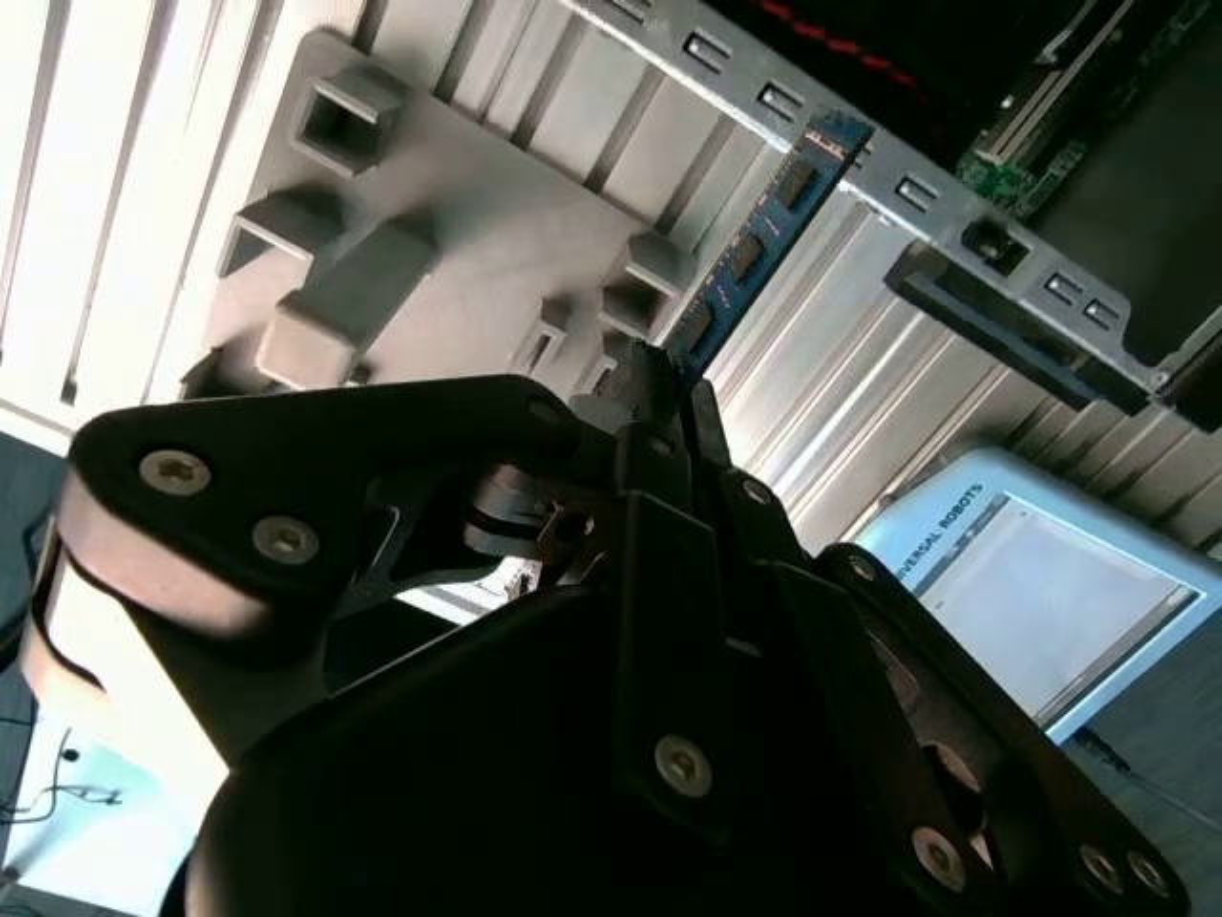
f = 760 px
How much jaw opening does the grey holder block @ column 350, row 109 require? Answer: 0.040 m
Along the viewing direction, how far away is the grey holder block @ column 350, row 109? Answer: 0.329 m
